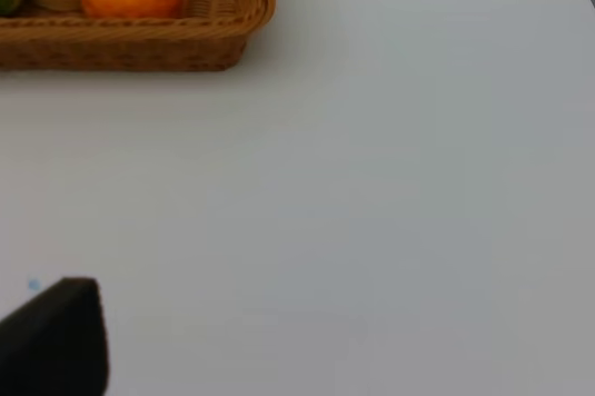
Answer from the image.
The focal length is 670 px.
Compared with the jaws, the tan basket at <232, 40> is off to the left.
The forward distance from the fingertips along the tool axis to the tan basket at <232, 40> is 38.4 cm.
